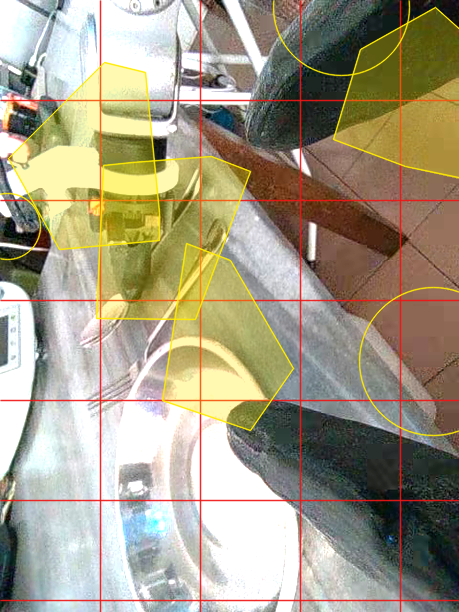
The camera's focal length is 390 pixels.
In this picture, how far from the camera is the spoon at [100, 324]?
Approx. 13.7 inches
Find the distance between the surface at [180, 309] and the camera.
Approx. 10.6 inches
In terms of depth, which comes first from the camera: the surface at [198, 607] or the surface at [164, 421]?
The surface at [198, 607]
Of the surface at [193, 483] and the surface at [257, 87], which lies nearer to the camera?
The surface at [257, 87]
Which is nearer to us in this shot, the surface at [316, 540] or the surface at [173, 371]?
The surface at [316, 540]
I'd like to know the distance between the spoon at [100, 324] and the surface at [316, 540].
Approx. 9.9 inches
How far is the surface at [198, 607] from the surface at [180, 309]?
Approx. 6.5 inches
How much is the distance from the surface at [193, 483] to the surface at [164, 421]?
Approx. 1.7 inches
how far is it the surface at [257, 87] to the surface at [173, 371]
Approx. 7.5 inches
